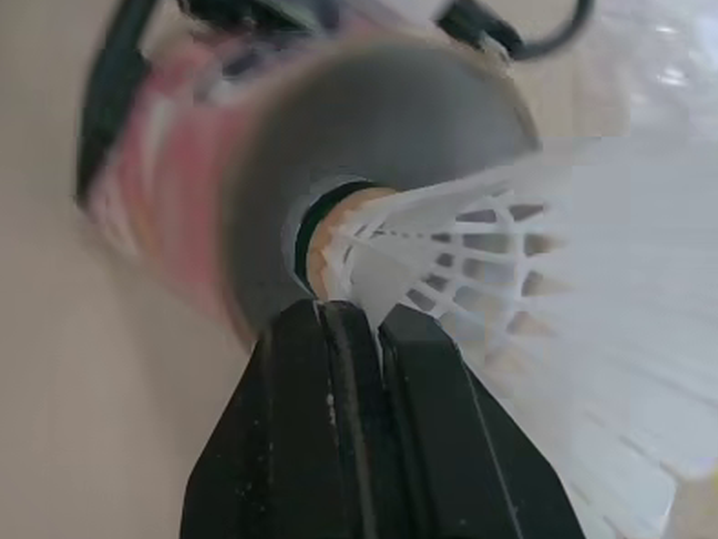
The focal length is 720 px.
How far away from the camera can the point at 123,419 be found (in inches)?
8.18

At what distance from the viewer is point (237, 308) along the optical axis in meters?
0.120

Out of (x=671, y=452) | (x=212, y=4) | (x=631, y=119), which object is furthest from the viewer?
(x=631, y=119)

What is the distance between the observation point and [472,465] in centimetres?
6.4

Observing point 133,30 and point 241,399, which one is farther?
point 133,30

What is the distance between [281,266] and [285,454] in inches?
2.41

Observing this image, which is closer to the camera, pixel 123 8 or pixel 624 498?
pixel 624 498

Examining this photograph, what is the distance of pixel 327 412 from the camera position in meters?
0.066

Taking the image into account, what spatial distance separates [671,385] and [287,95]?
0.235ft

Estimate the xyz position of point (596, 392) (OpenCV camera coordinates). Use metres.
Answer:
(0.036, 0.019, 0.113)

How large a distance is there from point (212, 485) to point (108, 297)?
16.9cm

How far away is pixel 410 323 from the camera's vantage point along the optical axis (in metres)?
0.089

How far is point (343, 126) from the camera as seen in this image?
11.5 centimetres

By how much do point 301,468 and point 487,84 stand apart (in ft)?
0.272

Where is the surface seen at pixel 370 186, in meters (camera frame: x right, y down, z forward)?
(0.002, -0.014, 0.120)

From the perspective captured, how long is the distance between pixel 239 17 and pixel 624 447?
142 mm

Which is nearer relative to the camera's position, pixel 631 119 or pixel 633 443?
pixel 633 443

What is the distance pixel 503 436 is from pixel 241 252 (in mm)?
61

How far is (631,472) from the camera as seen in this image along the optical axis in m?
0.113

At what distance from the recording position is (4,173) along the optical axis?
0.208 metres

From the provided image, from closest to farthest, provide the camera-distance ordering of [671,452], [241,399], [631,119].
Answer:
[241,399]
[671,452]
[631,119]

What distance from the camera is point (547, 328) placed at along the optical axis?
0.115 m

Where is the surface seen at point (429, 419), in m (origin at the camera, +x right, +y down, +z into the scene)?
(0.006, 0.014, 0.067)
